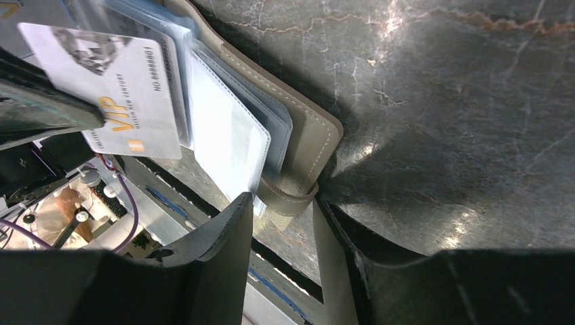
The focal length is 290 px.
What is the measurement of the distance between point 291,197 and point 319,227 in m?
0.024

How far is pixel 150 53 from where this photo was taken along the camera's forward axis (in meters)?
0.126

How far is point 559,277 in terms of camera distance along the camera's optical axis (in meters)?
0.031

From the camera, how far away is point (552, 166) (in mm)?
72

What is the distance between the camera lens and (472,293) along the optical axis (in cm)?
3.0

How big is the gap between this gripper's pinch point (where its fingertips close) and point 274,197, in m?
0.011

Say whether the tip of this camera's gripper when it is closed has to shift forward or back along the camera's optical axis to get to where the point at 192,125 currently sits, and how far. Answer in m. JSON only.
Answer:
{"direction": "forward", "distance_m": 0.021}

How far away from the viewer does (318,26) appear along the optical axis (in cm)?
9.1

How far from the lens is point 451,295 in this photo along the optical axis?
3.2 centimetres

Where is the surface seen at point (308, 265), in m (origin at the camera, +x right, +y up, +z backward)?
(0.017, -0.077, -0.220)

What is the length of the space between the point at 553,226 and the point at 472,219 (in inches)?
0.80

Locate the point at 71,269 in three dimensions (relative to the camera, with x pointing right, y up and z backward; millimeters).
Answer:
(-24, -12, -32)

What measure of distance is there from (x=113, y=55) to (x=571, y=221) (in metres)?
0.172

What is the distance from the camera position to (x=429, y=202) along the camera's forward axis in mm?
105

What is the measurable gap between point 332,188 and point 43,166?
0.483m

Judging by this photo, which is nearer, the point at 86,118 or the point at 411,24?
the point at 411,24

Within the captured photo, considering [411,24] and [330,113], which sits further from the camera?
[330,113]

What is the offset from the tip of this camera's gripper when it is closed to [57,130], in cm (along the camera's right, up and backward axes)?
(-12.0, 3.5, -0.5)

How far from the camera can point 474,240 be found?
0.334ft

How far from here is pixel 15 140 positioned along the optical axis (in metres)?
0.151

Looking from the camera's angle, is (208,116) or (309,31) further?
(208,116)

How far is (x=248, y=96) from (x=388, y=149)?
2.31 inches

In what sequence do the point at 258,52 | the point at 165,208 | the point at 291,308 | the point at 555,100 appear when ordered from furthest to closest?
1. the point at 165,208
2. the point at 291,308
3. the point at 258,52
4. the point at 555,100

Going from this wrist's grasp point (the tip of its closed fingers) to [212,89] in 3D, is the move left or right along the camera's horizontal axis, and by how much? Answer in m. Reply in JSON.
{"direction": "left", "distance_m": 0.032}

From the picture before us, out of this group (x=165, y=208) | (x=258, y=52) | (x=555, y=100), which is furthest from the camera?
(x=165, y=208)

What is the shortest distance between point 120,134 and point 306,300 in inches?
8.37

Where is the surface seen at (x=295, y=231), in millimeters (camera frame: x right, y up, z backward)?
(6, -46, -198)
